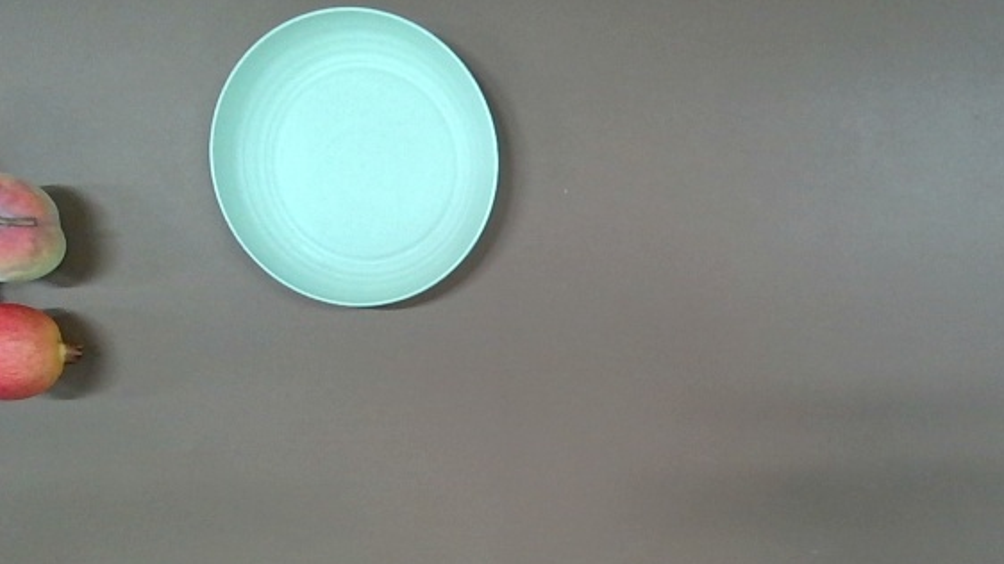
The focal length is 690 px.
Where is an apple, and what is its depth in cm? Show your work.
Location: (24, 222)
Endpoints: (25, 182), (25, 281)
Size in pixels = 281 − 182 = 99 px
Physical size ≈ 7.5 cm
Depth = focal length × physical size ÷ size in pixels = 690 × 7.5 ÷ 99 = 52.3 cm
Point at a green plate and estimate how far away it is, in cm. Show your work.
Location: (352, 150)
Endpoints: (248, 51), (459, 262)
Size in pixels = √((459 − 248)² + (262 − 51)²) = 298 px
Physical size ≈ 22.5 cm
Depth = focal length × physical size ÷ size in pixels = 690 × 22.5 ÷ 298 = 52.1 cm
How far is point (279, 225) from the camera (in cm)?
56.3
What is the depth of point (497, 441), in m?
0.595
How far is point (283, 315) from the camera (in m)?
0.582
